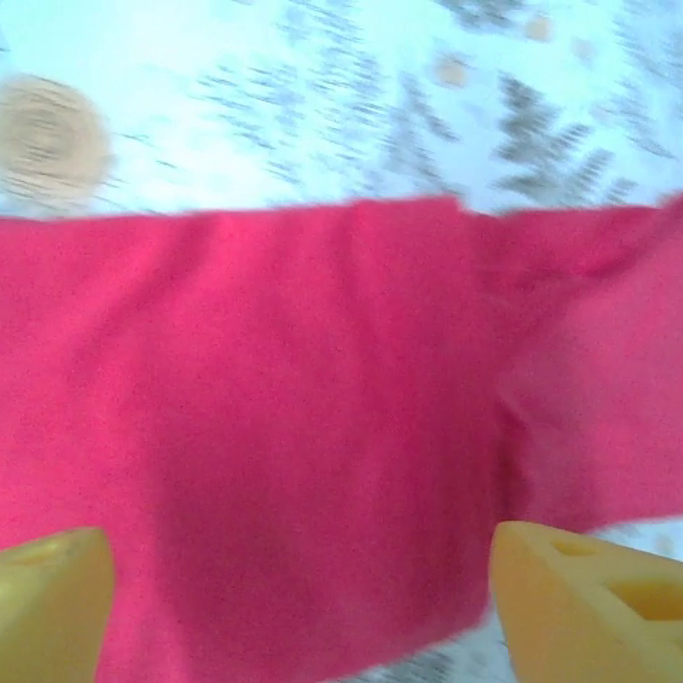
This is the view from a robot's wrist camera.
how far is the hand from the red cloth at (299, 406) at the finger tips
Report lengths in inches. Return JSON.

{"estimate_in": 3.6}

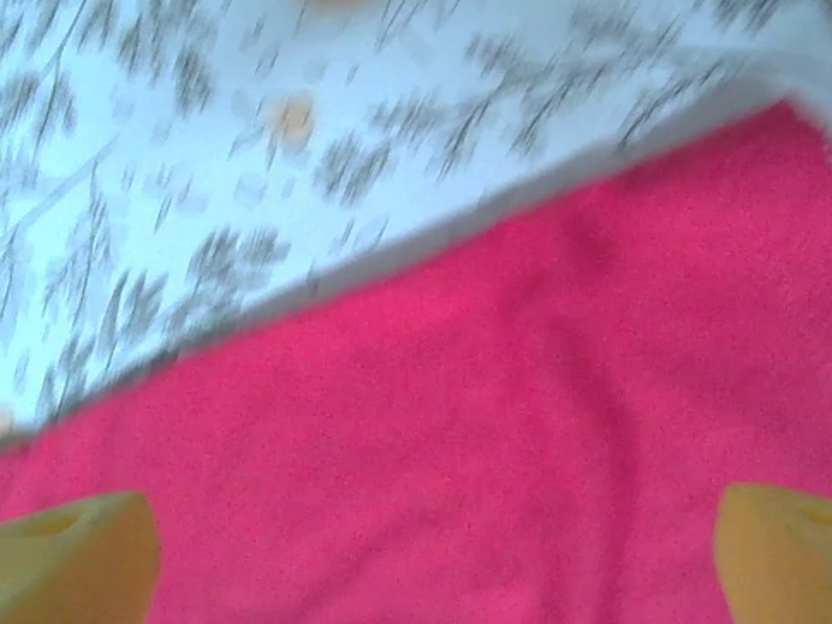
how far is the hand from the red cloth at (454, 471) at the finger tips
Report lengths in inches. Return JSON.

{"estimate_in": 3.6}

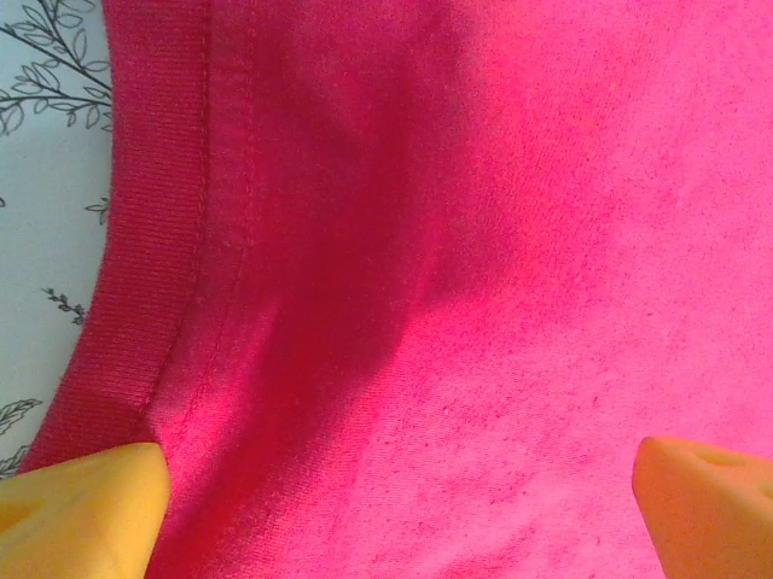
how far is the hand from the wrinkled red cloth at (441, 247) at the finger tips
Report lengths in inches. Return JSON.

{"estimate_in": 2.1}

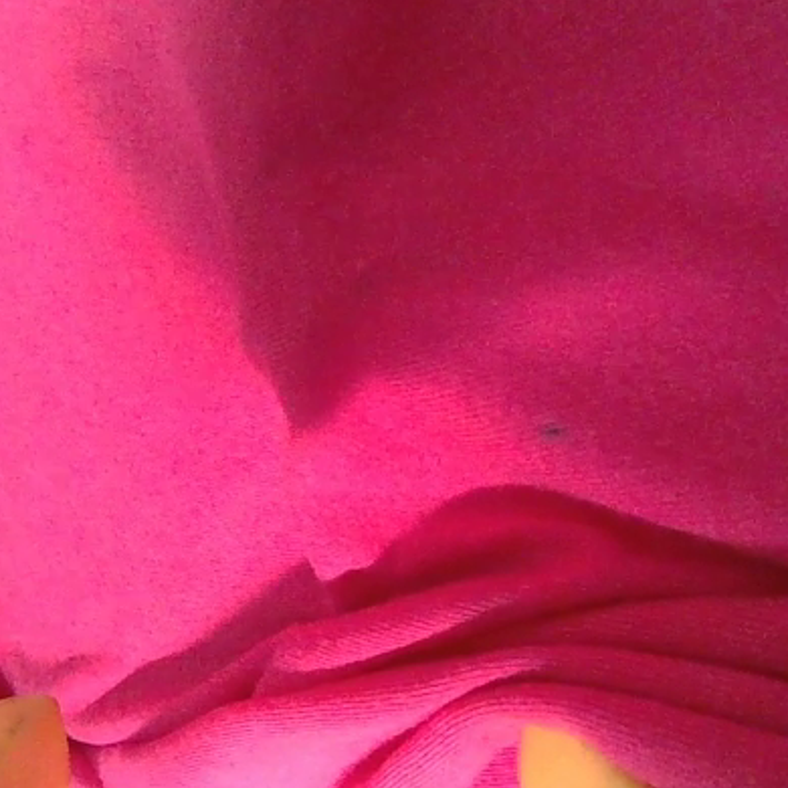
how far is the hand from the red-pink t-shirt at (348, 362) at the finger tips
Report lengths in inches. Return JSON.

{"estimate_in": 1.8}

